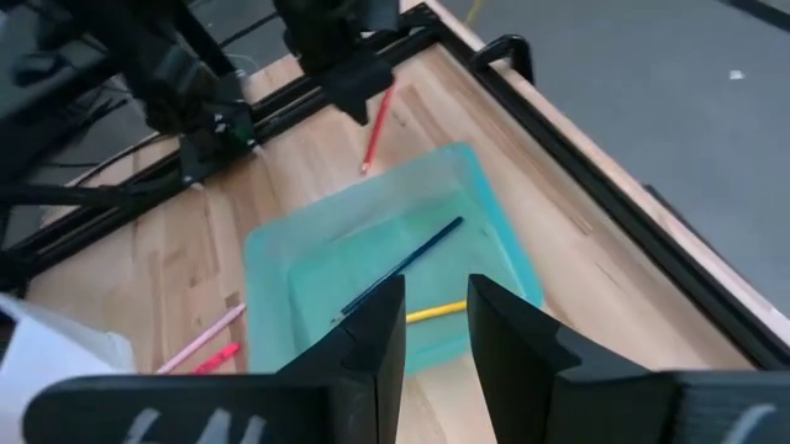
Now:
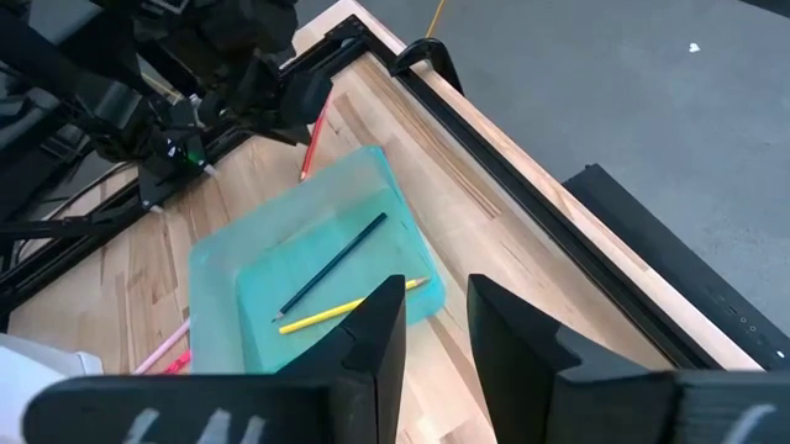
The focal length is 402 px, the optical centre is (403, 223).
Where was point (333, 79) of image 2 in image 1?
[398, 68]
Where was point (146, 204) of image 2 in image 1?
[187, 179]
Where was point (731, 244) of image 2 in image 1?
[762, 279]
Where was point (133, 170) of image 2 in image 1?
[172, 142]
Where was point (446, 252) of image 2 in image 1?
[532, 266]
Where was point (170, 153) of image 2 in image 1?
[220, 128]
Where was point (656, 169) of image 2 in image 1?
[688, 195]
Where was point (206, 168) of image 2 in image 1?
[255, 148]
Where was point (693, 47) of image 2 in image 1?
[735, 74]
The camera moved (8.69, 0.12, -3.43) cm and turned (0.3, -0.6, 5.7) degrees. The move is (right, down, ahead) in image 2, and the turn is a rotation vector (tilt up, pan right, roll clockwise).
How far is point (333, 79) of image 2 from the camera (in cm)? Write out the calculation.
Same point in image 1: (398, 68)
Lens distortion: small
Corrected for the turn = (398, 68) rotated by (-0.3, 0.6, -5.7) degrees = (387, 72)
Disparity in x = 387 − 333 = 54 px
Pixels from centre = 387 − 403 = -16 px
Depth = (focal length × move right − pixels from centre × move ahead) / disparity = (402 × 8.69 − (-16) × (-3.43)) / 54 = (3493.38 − 54.88) / 54 = 3438.5 / 54 = 63.7 cm
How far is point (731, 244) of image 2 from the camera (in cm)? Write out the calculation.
Same point in image 1: (762, 279)
Lens distortion: small
Corrected for the turn = (762, 279) rotated by (-0.3, 0.6, -5.7) degrees = (774, 245)
Disparity in x = 774 − 731 = 43 px
Pixels from centre = 774 − 403 = 371 px
Depth = (focal length × move right − pixels from centre × move ahead) / disparity = (402 × 8.69 − 371 × (-3.43)) / 43 = (3493.38 − (-1272.53)) / 43 = 4765.91 / 43 = 110.8 cm
